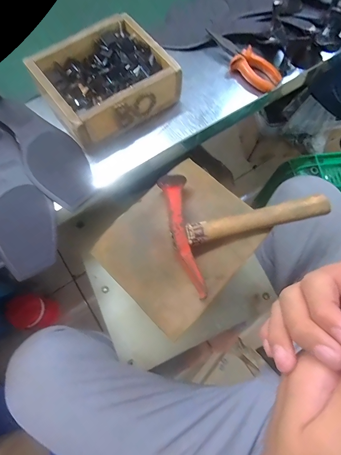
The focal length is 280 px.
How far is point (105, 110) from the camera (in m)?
0.395
